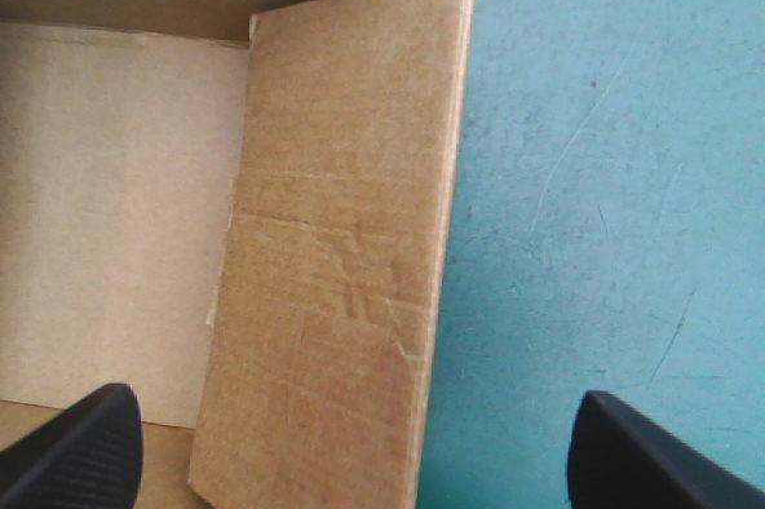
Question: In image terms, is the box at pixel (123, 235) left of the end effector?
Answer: Yes

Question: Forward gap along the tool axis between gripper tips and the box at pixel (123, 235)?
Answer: About 177 mm.

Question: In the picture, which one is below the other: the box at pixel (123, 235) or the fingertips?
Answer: The fingertips.

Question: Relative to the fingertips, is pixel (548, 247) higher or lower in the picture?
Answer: Higher.

